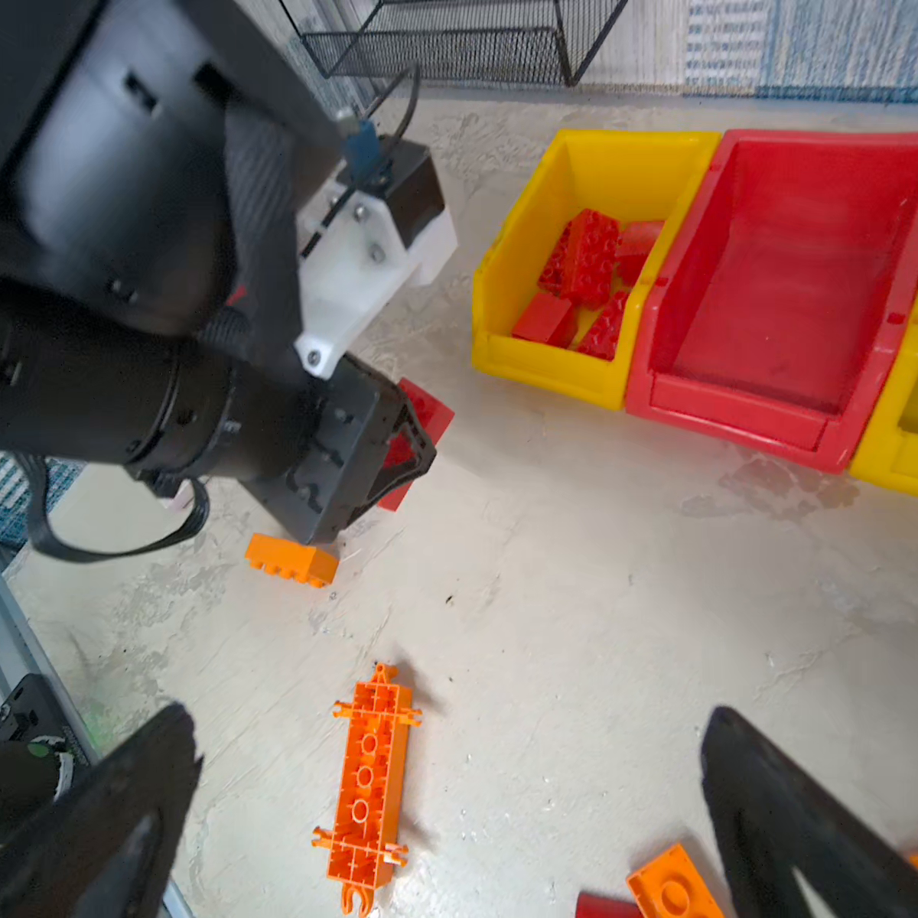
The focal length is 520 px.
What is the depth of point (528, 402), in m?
0.41
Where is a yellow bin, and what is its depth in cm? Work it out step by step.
Pixel: (622, 174)
Endpoints: (533, 384), (625, 132)
Apparent span = √((625 - 533)² + (384 - 132)²) = 268 px
True span ≈ 18.5 cm
Depth = focal length × true span / apparent span = 520 × 18.5 / 268 = 35.9 cm
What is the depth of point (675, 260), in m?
0.31
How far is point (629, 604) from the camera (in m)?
0.32
